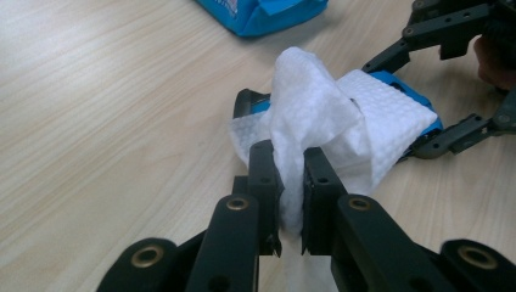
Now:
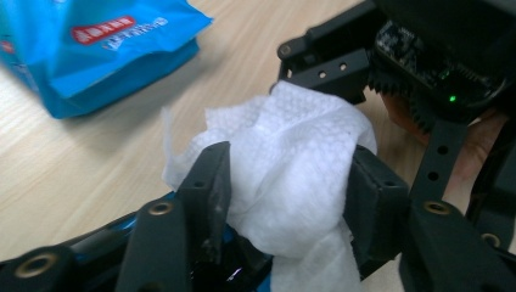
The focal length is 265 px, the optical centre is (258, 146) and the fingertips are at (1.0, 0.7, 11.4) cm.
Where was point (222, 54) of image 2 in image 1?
[340, 15]
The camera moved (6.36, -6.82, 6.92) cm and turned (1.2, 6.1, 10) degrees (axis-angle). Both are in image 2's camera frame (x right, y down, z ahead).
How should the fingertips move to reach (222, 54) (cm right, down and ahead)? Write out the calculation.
Match in image 1: (340, 15)
Lens distortion: small
Corrected for the turn = (340, 15) rotated by (-1.2, -6.1, -10) degrees = (287, 15)
Shift in x = 287 − 222 = 65 px
Pixels from centre = 287 − 258 = 29 px
Depth = (focal length × move right − pixels from centre × move ahead) ÷ shift = (265 × 6.36 − 29 × 6.92) ÷ 65 = (1685.4 − 200.68) ÷ 65 = 1484.72 ÷ 65 = 22.8 cm
Right of the camera = (x − centre x) × depth ÷ focal length = (222 − 258) × 22.8 ÷ 265 = -3.1 cm
Down from the camera = (y − centre y) × depth ÷ focal length = (54 − 146) × 22.8 ÷ 265 = -7.9 cm
From the fingertips = (right, down, depth) − fingertips = (-3.1, -7.9, 22.8) − (1.0, 0.7, 11.4) = (-4.1, -8.6, 11.4) cm
Would the fingertips close on that exact spot? no
